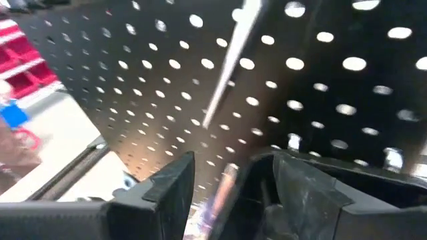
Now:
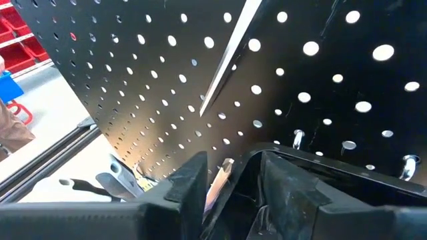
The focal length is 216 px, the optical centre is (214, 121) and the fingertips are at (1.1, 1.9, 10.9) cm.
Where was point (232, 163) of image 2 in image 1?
[236, 168]
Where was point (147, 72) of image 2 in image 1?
[152, 92]
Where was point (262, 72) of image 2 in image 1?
[257, 86]
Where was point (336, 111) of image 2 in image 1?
[326, 115]
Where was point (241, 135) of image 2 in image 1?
[243, 143]
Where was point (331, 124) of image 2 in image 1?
[324, 127]
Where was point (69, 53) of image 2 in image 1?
[81, 81]
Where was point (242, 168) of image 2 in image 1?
[247, 172]
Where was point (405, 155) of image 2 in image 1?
[387, 148]
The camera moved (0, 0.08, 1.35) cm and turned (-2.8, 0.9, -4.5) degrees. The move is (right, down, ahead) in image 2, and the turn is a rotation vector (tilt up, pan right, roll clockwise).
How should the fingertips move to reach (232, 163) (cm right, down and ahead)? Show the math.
Match in image 1: (236, 168)
Lens distortion: small
With the camera's turn undone = (236, 168) rotated by (2.8, -0.9, 4.5) degrees = (229, 158)
Shift in y = 158 − 163 = -5 px, too small to triangulate
Estimated depth ≈ 11.7 cm
Right of the camera = (x − centre x) × depth / focal length = (232 − 214) × 11.7 / 216 = 1.0 cm
Down from the camera = (y − centre y) × depth / focal length = (163 − 121) × 11.7 / 216 = 2.3 cm
From the fingertips = (right, down, depth) − fingertips = (1.0, 2.3, 11.7) − (1.1, 1.9, 10.9) = (-0.1, 0.4, 0.8) cm
Between the fingers? maybe
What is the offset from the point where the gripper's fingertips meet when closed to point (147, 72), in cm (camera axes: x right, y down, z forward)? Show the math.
Match in image 1: (152, 92)
Lens distortion: small
With the camera's turn undone = (152, 92) rotated by (2.8, -0.9, 4.5) degrees = (151, 76)
Shift in x = 151 − 147 = 4 px, too small to triangulate
Estimated depth ≈ 15.4 cm
Right of the camera = (x − centre x) × depth / focal length = (147 − 214) × 15.4 / 216 = -4.8 cm
Down from the camera = (y − centre y) × depth / focal length = (72 − 121) × 15.4 / 216 = -3.5 cm
From the fingertips = (right, down, depth) − fingertips = (-4.8, -3.5, 15.4) − (1.1, 1.9, 10.9) = (-5.9, -5.4, 4.5) cm
Between the fingers? no
